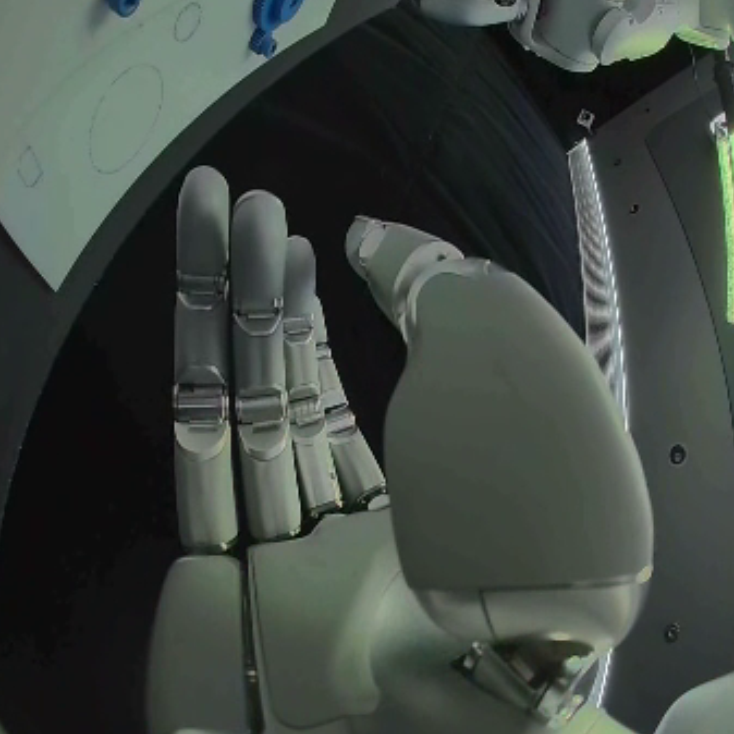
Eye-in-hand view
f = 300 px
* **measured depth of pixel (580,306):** 1.62 metres
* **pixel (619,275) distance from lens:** 1.39 metres
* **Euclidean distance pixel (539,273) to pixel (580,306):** 0.58 metres
